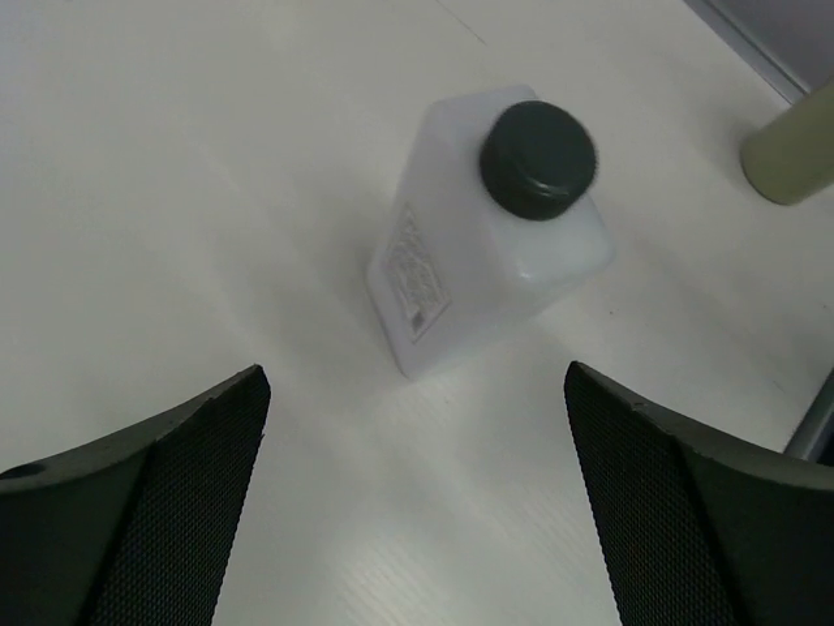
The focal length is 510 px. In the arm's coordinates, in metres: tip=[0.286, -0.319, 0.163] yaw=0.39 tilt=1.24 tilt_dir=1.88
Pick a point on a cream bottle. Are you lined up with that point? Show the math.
Cream bottle: pixel (794, 149)
Going straight down, the gripper lands at: (358, 437)
Offset right in the image: about 0.320 m
Offset up in the image: about 0.219 m
Image right, in the arm's axes = (cos(yaw), sin(yaw)) = (cos(0.39), sin(0.39)) = (0.925, 0.380)
Image up, in the arm's axes = (-sin(yaw), cos(yaw)) = (-0.380, 0.925)
Move = offset right * image right + offset up * image up = 0.320 * (0.925, 0.380) + 0.219 * (-0.380, 0.925) = (0.213, 0.324) m
New position = tip + move = (0.286, -0.319) + (0.213, 0.324) = (0.499, 0.005) m
Distance to move = sqrt(0.213^2 + 0.324^2) = 0.388 m
Lined up (within 0.02 m)? 0.388 >= 0.02, so no
